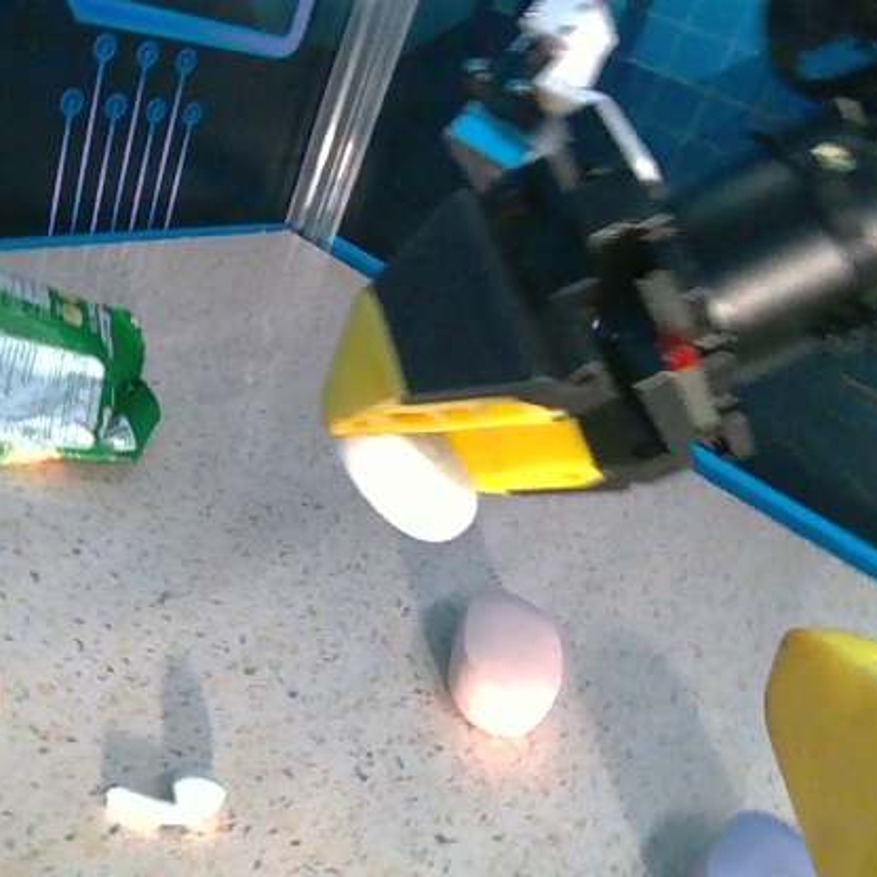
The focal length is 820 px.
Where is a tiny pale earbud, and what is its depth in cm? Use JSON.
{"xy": [165, 810], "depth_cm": 23.1}
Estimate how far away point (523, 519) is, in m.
0.446
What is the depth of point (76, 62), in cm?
53.8
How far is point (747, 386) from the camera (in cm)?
62.0
